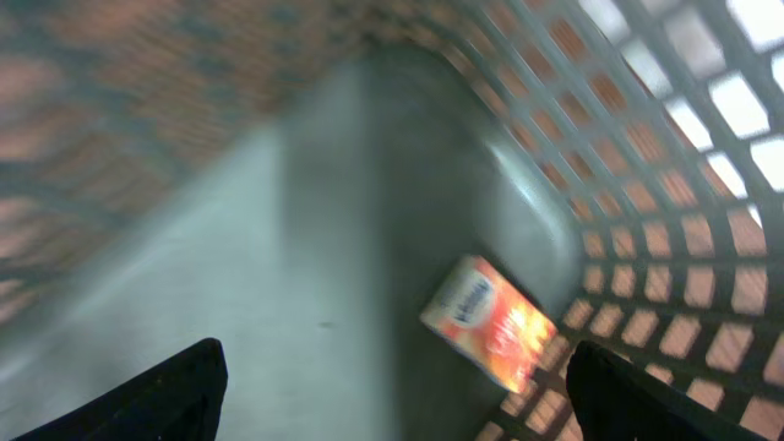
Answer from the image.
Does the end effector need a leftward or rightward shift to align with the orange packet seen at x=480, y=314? Right.
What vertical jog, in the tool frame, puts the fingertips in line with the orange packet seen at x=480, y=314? Down by 0.087m.
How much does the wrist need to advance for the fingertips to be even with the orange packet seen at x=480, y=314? Approximately 0.124m.
